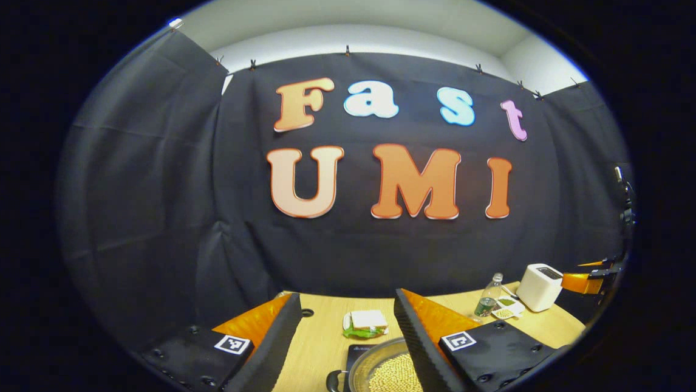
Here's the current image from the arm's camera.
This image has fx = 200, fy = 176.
**Question:** Camera-to-spot at (303,323) range?
A: 18.0 centimeters B: 11.0 centimeters C: 48.5 centimeters D: 29.5 centimeters
**Answer:** C

**Question:** Is the spot at (416,147) at less than 110 centimeters from the camera?
A: Yes B: No
**Answer:** A

**Question:** Distance, the spot at (303,323) to the spot at (187,183)?
A: 140.8 centimeters B: 278.8 centimeters C: 71.1 centimeters
**Answer:** C

**Question:** How far is the spot at (221,126) from where the picture was taken?
A: 75.2 centimeters B: 130.0 centimeters C: 25.1 centimeters D: 43.5 centimeters
**Answer:** A

**Question:** Does the camera see the spot at (187,183) from a shorter distance than the spot at (377,282)?
A: No B: Yes
**Answer:** B

**Question:** The spot at (253,319) or the spot at (414,144), farther from camera?
A: the spot at (414,144) B: the spot at (253,319)
**Answer:** A

**Question:** Estimate the distance that separates the spot at (253,319) and the spot at (416,147).
A: 78.8 centimeters B: 132.1 centimeters
**Answer:** A

